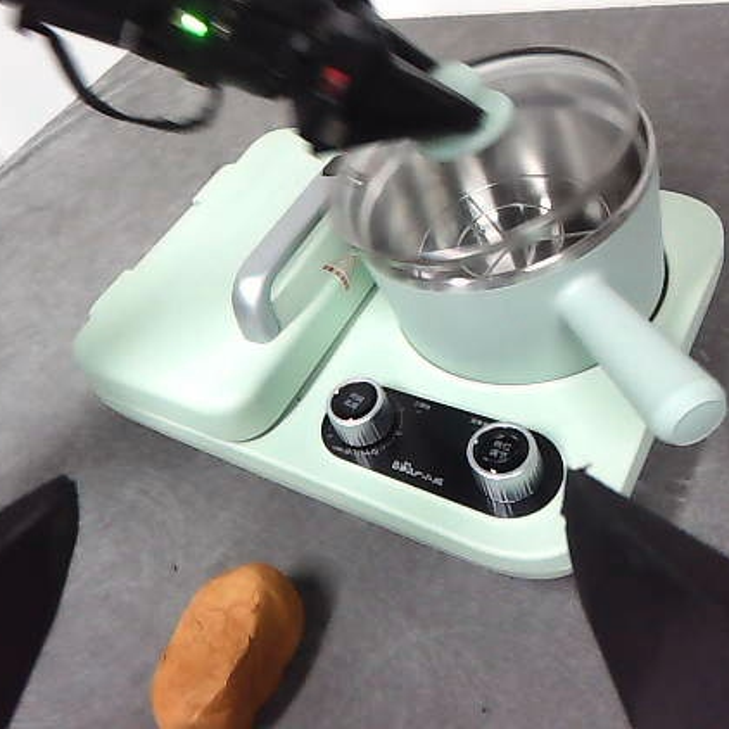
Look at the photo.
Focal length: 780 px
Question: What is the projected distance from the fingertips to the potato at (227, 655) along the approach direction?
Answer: 18.6 cm

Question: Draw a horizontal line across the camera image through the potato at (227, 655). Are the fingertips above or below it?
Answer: Above

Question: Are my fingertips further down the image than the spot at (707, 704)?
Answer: No

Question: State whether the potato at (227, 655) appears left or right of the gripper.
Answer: Left

